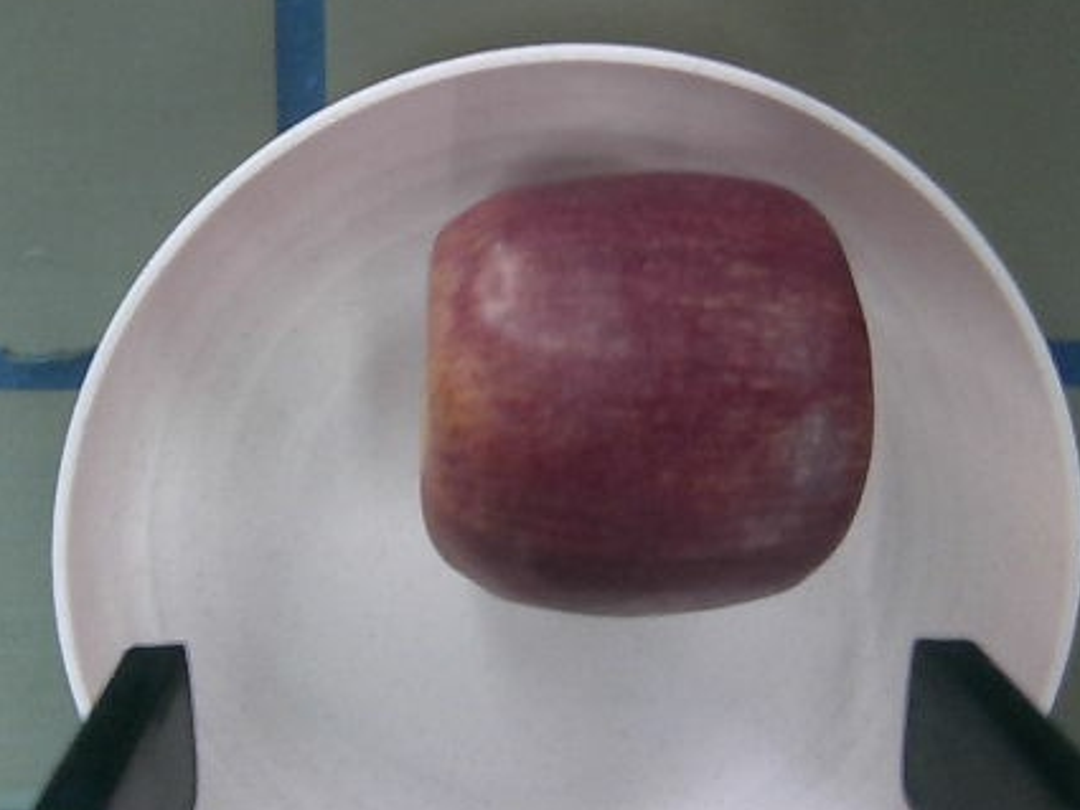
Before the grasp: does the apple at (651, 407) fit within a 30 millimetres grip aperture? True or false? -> false
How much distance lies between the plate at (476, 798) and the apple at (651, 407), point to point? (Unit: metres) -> 0.129 metres
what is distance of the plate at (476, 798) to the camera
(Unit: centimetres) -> 25.5 centimetres
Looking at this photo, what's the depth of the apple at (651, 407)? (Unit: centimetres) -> 16.1 centimetres
